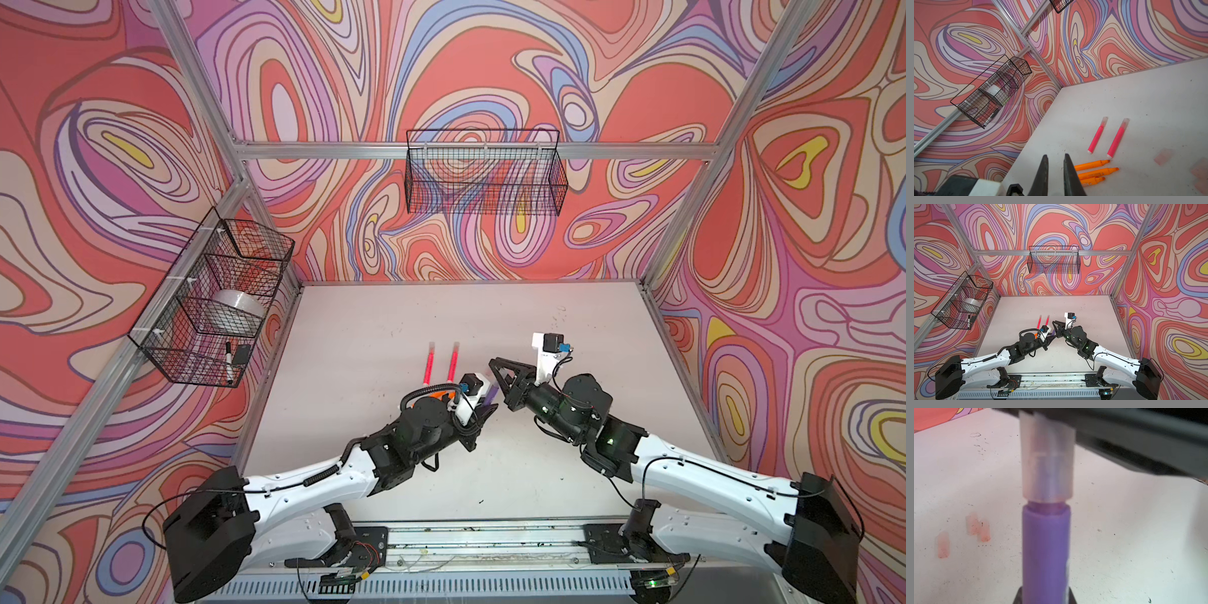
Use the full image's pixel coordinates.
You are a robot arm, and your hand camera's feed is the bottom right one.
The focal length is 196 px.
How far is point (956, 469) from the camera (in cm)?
43.9
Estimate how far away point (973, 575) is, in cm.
28.3
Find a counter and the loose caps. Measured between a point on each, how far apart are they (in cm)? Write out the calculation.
Counter: pixel (1138, 546), depth: about 34.9 cm
Loose caps: pixel (942, 545), depth: about 31.0 cm
Gap in the image plane: about 33.0 cm
Depth gap = 34.9 - 31.0 = 3.9 cm
Distance = sqrt(gap in the image plane^2 + depth gap^2) = sqrt(33.0^2 + 3.9^2) = 33.2 cm
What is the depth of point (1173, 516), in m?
0.408
